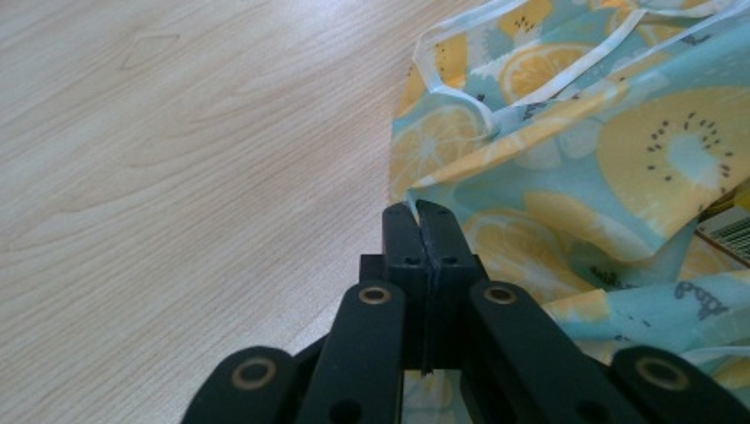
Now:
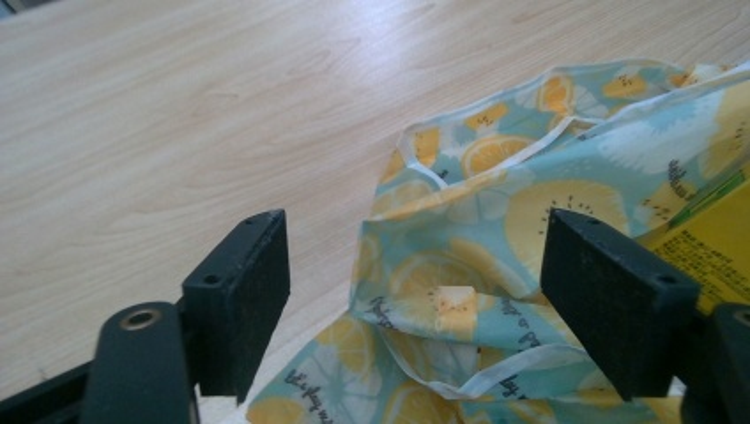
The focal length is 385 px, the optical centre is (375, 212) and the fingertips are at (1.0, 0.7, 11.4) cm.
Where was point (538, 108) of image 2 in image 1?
[590, 4]
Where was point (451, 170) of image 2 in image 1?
[488, 93]
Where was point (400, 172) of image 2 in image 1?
[422, 99]
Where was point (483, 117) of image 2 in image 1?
[522, 17]
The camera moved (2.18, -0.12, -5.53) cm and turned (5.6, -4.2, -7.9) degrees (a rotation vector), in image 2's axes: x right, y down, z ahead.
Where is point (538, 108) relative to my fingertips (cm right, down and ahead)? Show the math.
Match in image 1: (590, 4)
Lens distortion: small
Without the rotation = (590, 4) rotated by (-5.6, 4.2, 7.9) degrees = (643, 75)
Parallax in x = 643 - 538 = 105 px
Pixels from centre = 643 - 375 = 268 px
Depth = (focal length · move right - pixels from centre · move ahead) / parallax = (385 · 2.18 - 268 · (-5.53)) / 105 = (839.3 - (-1482.04)) / 105 = 2321.34 / 105 = 22.1 cm
Right of the camera = (x - centre x) · depth / focal length = (538 - 375) · 22.1 / 385 = 9.4 cm
Down from the camera = (y - centre y) · depth / focal length = (108 - 212) · 22.1 / 385 = -6.0 cm
Offset = (right, down, depth) - fingertips = (9.4, -6.0, 22.1) - (1.0, 0.7, 11.4) = (8.4, -6.7, 10.7) cm
Between the fingers? no
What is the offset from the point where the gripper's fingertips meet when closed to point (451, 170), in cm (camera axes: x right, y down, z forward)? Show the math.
Match in image 1: (488, 93)
Lens distortion: small
Without the rotation = (488, 93) rotated by (-5.6, 4.2, 7.9) degrees = (529, 149)
Parallax in x = 529 - 451 = 78 px
Pixels from centre = 529 - 375 = 154 px
Depth = (focal length · move right - pixels from centre · move ahead) / parallax = (385 · 2.18 - 154 · (-5.53)) / 78 = (839.3 - (-851.62)) / 78 = 1690.92 / 78 = 21.7 cm
Right of the camera = (x - centre x) · depth / focal length = (451 - 375) · 21.7 / 385 = 4.3 cm
Down from the camera = (y - centre y) · depth / focal length = (170 - 212) · 21.7 / 385 = -2.4 cm
Offset = (right, down, depth) - fingertips = (4.3, -2.4, 21.7) - (1.0, 0.7, 11.4) = (3.3, -3.1, 10.3) cm
Between the fingers? no
